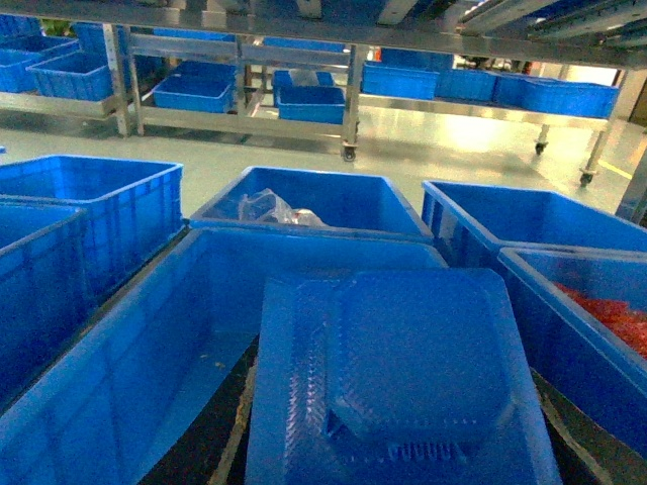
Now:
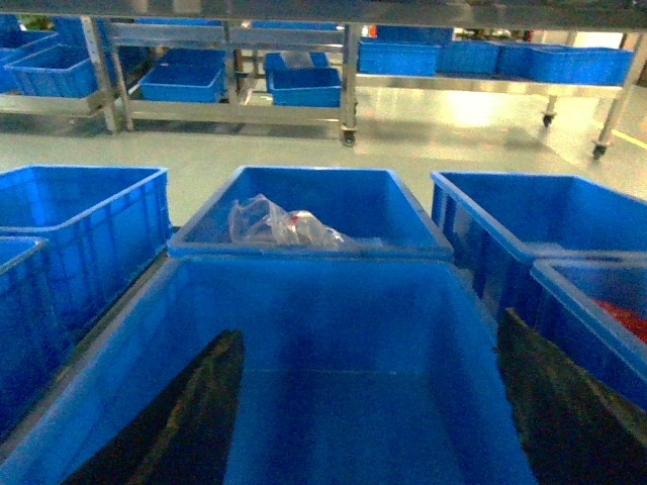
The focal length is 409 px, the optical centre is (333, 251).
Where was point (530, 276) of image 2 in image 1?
[497, 261]
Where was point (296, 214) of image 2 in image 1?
[298, 211]
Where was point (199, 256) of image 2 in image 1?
[217, 228]
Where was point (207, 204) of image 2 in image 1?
[221, 192]
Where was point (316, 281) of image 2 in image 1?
[315, 255]
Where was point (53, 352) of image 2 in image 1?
[81, 308]
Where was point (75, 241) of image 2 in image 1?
[105, 216]
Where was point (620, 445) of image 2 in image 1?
on the gripper
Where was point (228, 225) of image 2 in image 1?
[238, 215]
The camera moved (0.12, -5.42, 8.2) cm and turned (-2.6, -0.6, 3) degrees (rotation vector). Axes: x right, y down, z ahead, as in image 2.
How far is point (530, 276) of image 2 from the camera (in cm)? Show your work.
In image 1: (497, 261)
Lens distortion: small
With the camera's turn undone = (497, 261) rotated by (2.6, 0.6, -3) degrees = (502, 234)
Parallax in y = 234 - 276 = -42 px
Pixels from centre = 234 - 251 = -17 px
Depth = (focal length · move down - pixels from centre · move ahead) / parallax = (409 · (-5.42) - (-17) · 8.2) / (-42) = (-2216.78 - (-139.4)) / (-42) = -2077.38 / (-42) = 49.5 cm
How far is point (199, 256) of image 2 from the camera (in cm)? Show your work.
In image 1: (217, 228)
Lens distortion: small
With the camera's turn undone = (217, 228) rotated by (2.6, 0.6, -3) degrees = (220, 215)
Parallax in y = 215 - 256 = -41 px
Pixels from centre = 215 - 251 = -36 px
Depth = (focal length · move down - pixels from centre · move ahead) / parallax = (409 · (-5.42) - (-36) · 8.2) / (-41) = (-2216.78 - (-295.2)) / (-41) = -1921.58 / (-41) = 46.9 cm
